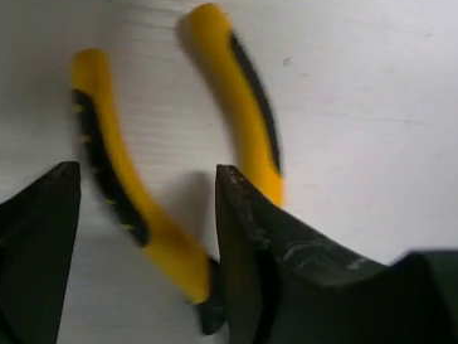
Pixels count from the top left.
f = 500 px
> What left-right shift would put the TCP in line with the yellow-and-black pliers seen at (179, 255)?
Right 10 mm.
